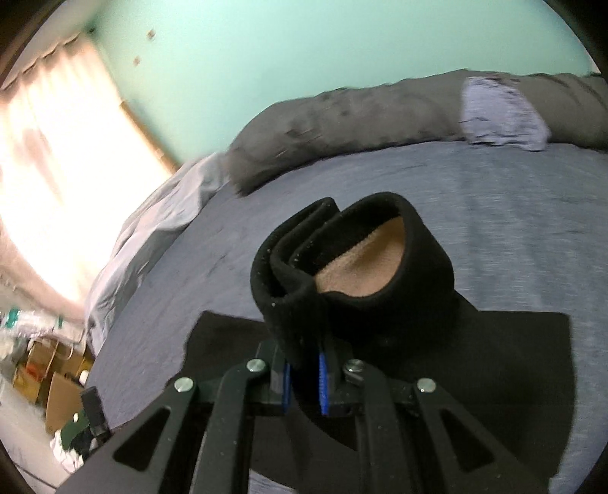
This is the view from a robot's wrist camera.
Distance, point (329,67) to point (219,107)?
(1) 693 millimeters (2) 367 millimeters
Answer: (1)
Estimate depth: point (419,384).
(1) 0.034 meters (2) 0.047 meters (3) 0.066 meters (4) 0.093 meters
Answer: (3)
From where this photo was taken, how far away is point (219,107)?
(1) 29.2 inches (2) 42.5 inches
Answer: (2)
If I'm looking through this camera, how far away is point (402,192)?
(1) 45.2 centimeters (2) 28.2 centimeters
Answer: (1)
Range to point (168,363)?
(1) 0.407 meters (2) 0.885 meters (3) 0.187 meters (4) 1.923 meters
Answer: (1)
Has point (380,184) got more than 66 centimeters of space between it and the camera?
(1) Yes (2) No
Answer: (2)
